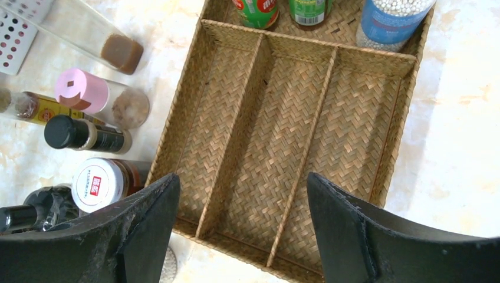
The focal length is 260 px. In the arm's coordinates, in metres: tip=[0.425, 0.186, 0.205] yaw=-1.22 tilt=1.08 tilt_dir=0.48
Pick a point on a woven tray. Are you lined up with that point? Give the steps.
Woven tray: pixel (290, 104)
Where the gripper would land, going straight down: (280, 186)
Error right in the picture ≈ 0.017 m
Error up in the picture ≈ 0.105 m
Picture right, in the arm's axes = (cos(yaw), sin(yaw)) = (cos(-1.22), sin(-1.22)) = (0.344, -0.939)
Picture up, in the arm's axes = (-sin(yaw), cos(yaw)) = (0.939, 0.344)
Move = error right × picture right + error up × picture up = 0.017 × (0.344, -0.939) + 0.105 × (0.939, 0.344) = (0.104, 0.020) m
Target = tip + move = (0.425, 0.186) + (0.104, 0.020) = (0.529, 0.206) m
Length of the move = √(0.104² + 0.020²) = 0.106 m
Lined up (within 0.02 m)? 0.106 ≥ 0.02, so no
